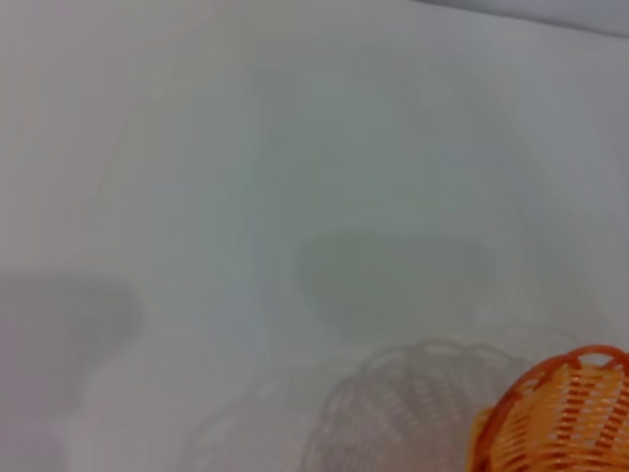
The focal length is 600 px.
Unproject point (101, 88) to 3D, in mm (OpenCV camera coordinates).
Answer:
(-90, -66, 264)

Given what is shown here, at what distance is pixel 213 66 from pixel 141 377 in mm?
159

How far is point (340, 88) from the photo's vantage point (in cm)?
33.5

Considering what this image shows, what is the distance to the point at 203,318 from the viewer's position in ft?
0.790

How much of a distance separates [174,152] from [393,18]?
19.2 centimetres

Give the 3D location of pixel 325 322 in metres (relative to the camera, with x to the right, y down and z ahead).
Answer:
(0.008, 0.037, 0.267)

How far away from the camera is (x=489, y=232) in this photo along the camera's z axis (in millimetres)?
343

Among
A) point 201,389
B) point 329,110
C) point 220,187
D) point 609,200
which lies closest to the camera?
point 201,389

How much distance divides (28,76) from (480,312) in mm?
240

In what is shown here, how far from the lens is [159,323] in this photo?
0.760ft

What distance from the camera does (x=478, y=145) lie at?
0.371m

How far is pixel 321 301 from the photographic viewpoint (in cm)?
27.1

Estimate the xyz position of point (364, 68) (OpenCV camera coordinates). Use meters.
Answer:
(0.033, -0.099, 0.351)

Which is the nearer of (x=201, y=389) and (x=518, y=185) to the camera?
(x=201, y=389)

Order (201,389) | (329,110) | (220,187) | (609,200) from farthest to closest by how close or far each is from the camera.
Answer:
(609,200), (329,110), (220,187), (201,389)

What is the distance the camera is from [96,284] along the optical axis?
22.7 cm

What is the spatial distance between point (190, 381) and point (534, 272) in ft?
0.702

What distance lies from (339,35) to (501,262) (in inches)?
6.33

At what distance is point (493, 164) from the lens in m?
0.370

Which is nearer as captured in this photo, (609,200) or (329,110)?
(329,110)

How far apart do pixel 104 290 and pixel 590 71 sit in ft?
1.358

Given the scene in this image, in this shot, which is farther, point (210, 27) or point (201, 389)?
point (210, 27)

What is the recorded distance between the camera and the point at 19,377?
20.2cm
